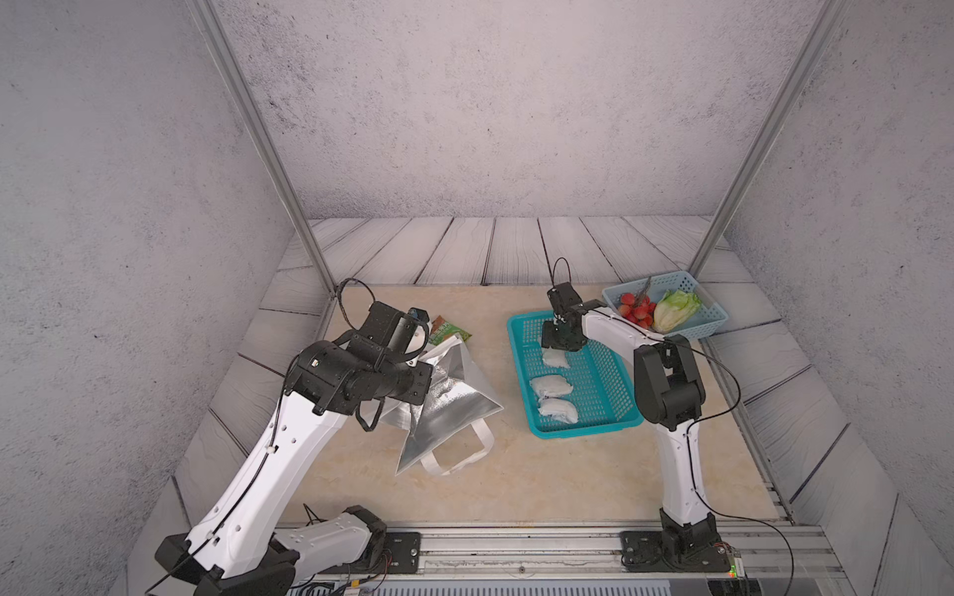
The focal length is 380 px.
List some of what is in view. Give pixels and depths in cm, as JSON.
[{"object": "green lettuce head", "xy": [675, 307], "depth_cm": 108.6}]
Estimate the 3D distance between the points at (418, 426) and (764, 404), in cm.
85.8
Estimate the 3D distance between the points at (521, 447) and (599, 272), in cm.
64.0
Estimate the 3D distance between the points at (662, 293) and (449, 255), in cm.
66.5
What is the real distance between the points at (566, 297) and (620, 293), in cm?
35.9
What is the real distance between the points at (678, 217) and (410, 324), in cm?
92.0
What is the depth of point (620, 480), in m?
0.846
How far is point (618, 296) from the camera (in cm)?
115.2
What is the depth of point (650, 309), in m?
1.125
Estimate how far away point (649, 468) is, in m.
0.861
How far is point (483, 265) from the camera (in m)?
1.213
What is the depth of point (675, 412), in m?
0.583
